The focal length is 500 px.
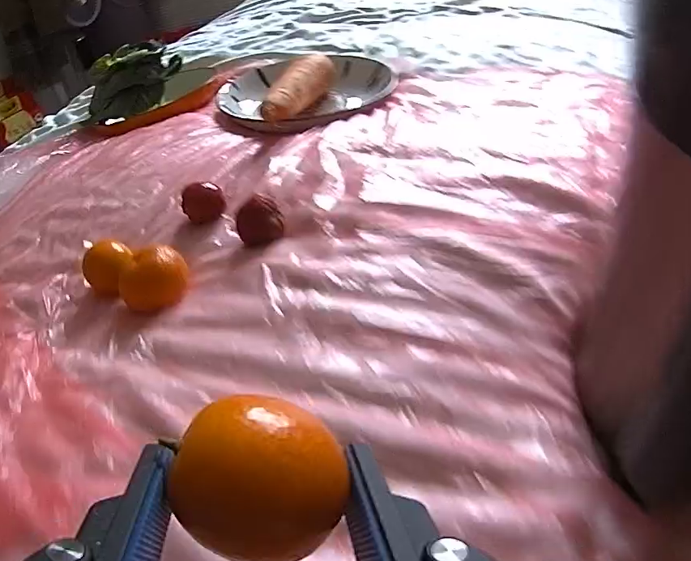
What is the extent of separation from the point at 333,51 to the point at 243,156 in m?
0.302

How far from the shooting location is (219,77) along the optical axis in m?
0.597

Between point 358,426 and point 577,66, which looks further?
point 577,66

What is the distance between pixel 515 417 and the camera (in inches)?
8.38

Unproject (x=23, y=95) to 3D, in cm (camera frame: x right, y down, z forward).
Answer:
(-126.0, -80.1, 162.4)

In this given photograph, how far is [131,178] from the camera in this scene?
1.325 feet

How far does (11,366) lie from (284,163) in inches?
10.02

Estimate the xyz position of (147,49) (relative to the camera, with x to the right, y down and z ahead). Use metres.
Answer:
(-0.237, -0.300, 0.549)

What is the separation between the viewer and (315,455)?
0.098m

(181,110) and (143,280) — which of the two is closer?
(143,280)

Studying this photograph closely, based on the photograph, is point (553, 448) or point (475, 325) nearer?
point (553, 448)

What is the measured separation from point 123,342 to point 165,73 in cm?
43.1

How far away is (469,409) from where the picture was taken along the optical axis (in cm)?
21.5

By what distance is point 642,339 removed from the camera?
175mm

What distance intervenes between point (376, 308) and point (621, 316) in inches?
4.98

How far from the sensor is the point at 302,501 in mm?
93

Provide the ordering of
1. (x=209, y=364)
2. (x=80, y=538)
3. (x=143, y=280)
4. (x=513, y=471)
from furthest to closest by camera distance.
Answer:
(x=143, y=280) → (x=209, y=364) → (x=513, y=471) → (x=80, y=538)

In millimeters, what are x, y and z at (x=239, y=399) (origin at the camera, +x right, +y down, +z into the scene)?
(-23, 26, 106)

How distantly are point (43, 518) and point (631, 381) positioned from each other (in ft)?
0.848

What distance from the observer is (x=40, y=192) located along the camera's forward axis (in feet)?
1.369

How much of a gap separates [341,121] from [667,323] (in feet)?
1.142

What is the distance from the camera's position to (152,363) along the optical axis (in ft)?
0.817

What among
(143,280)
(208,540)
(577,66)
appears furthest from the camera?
(577,66)
